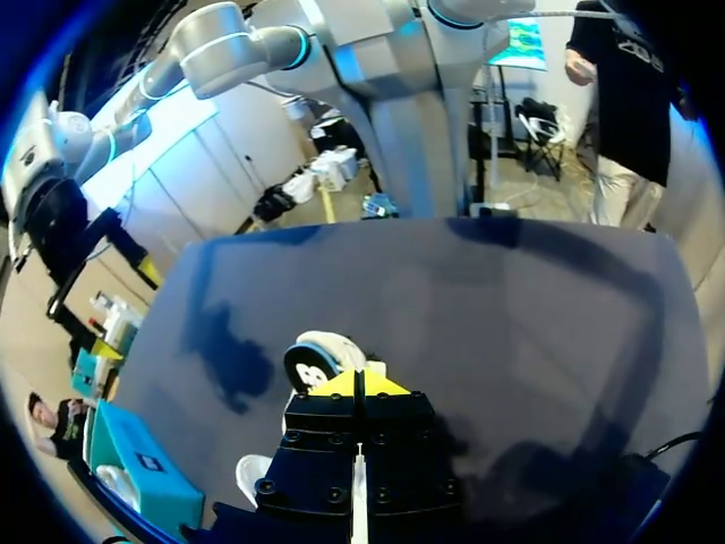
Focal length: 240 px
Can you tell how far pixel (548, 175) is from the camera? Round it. ~149 centimetres
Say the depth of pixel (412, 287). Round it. ~37 centimetres
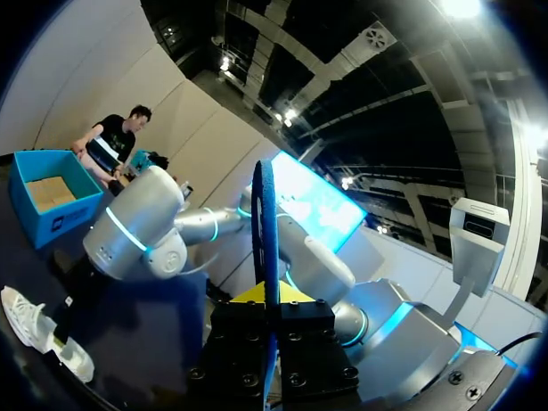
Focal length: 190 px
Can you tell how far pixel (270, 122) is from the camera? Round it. ~602 centimetres
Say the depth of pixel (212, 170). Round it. ~212 centimetres
